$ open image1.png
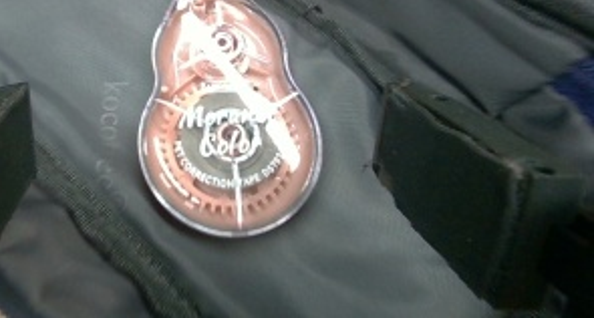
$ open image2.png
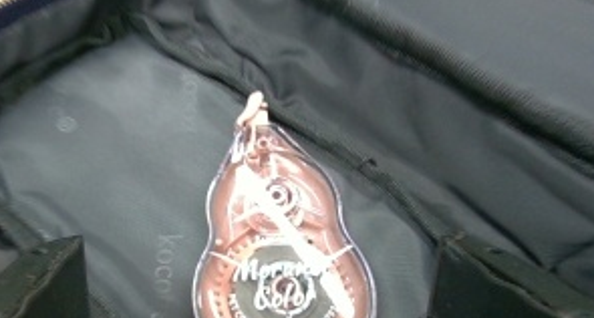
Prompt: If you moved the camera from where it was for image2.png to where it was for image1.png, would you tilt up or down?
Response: down

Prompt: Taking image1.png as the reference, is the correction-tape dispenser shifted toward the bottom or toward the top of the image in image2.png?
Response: toward the bottom

